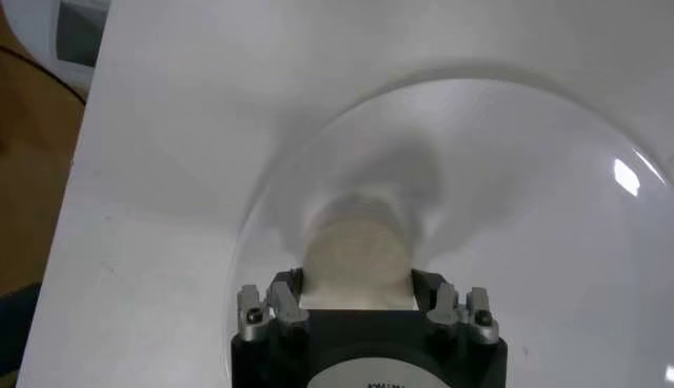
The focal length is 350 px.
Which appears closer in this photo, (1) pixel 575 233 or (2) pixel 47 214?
(1) pixel 575 233

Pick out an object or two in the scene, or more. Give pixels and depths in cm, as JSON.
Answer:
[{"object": "baozi", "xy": [356, 253], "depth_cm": 22.0}, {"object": "white plate", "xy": [526, 189], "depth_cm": 23.5}]

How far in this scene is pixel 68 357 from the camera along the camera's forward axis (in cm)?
24.8

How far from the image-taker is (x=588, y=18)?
0.799ft

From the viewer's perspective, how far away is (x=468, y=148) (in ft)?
0.759

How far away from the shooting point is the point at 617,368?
0.237 meters

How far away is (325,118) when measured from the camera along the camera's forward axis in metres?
0.246

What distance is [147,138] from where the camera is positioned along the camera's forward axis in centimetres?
24.7

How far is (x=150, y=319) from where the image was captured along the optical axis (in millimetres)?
248

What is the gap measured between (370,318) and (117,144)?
21.7 centimetres

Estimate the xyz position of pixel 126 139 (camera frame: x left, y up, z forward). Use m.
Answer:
(0.154, 0.040, 0.247)

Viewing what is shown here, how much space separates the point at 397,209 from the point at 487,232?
0.211ft

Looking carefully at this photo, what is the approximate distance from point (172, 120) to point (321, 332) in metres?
0.187

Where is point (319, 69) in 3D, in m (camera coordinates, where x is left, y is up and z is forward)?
(0.015, 0.090, 0.245)

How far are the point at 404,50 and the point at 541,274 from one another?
18.5 cm

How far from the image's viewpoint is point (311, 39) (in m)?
0.245

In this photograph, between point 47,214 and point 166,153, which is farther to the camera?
point 47,214

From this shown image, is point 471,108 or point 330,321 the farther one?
point 471,108
